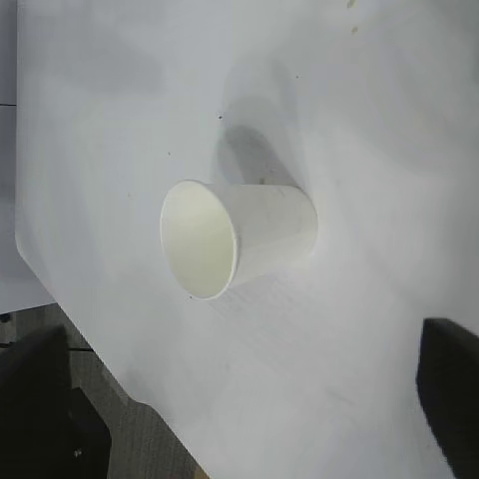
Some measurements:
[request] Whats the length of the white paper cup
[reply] approx. 96 millimeters
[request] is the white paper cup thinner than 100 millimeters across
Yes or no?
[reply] yes
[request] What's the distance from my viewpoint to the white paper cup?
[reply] approx. 266 millimeters
